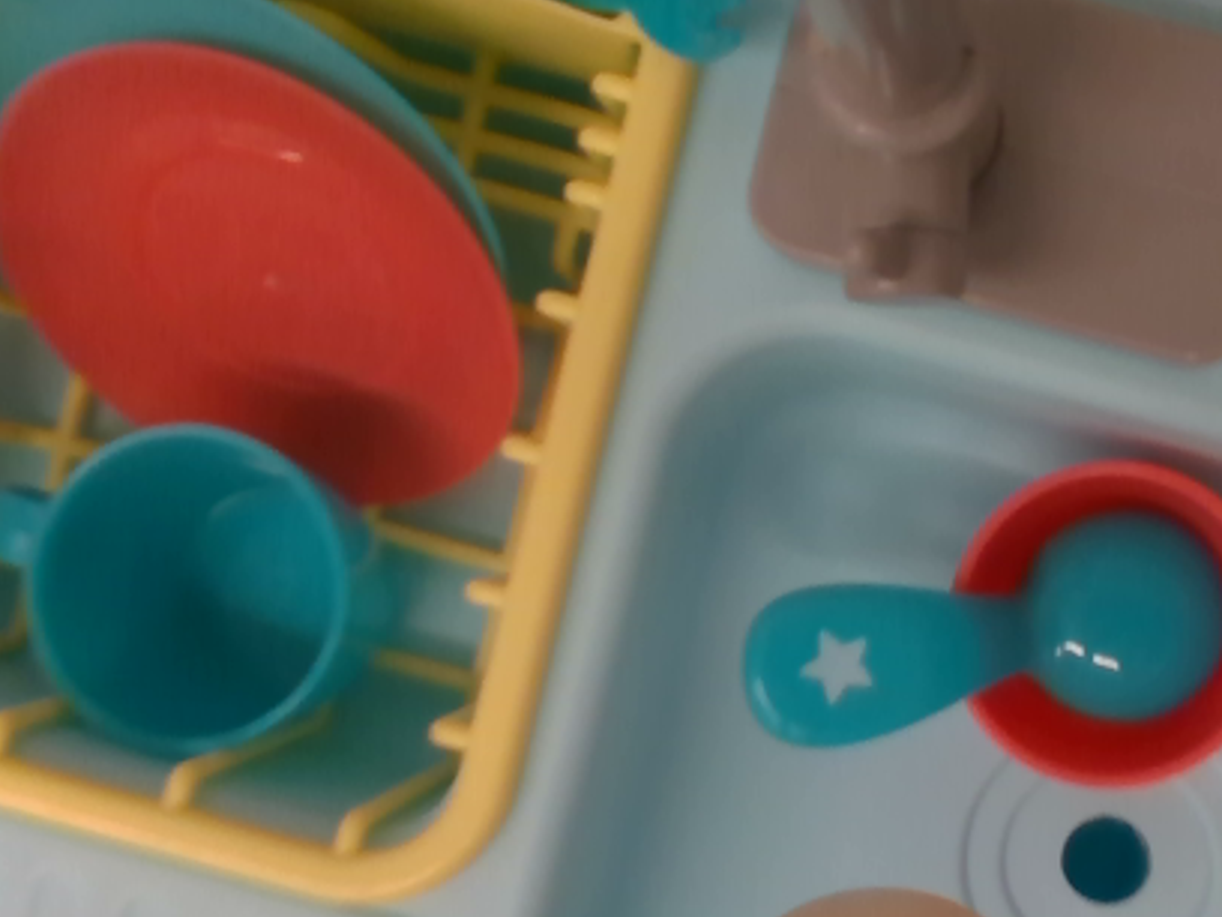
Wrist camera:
Straight-line distance, the yellow dish rack at (558, 459) to the red plate at (244, 265): 3.3 inches.
Straight-line distance, the blue plate at (97, 10) to the pale blue sink at (663, 849): 7.2 inches.
Straight-line distance, the grey faucet at (888, 70) to the white star at (828, 663): 4.4 inches.
Straight-line distance, the teal mug at (199, 594) to the drain at (1106, 858): 7.5 inches.
